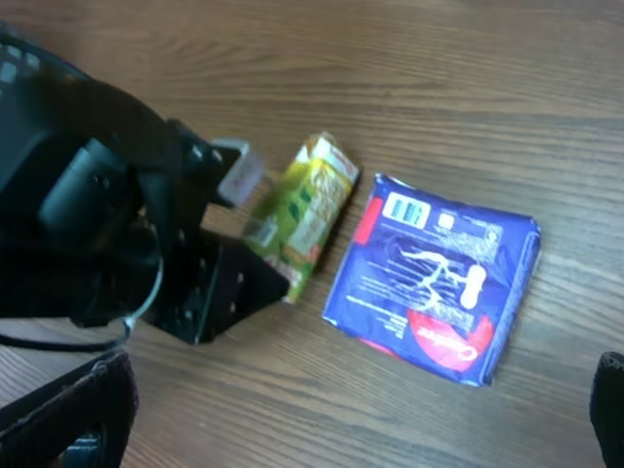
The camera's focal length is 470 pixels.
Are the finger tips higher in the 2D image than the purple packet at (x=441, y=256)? Nope.
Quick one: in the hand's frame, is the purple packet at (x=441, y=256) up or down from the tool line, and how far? Down 9.9 centimeters.
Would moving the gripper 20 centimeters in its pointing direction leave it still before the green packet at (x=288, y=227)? Yep.
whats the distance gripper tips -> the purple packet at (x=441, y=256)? 24.2 centimeters.
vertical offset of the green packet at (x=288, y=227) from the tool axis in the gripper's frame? Down 10.4 centimeters.
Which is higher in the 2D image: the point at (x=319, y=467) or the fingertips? The fingertips.
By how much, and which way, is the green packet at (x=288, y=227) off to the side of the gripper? Left 6.0 centimeters.
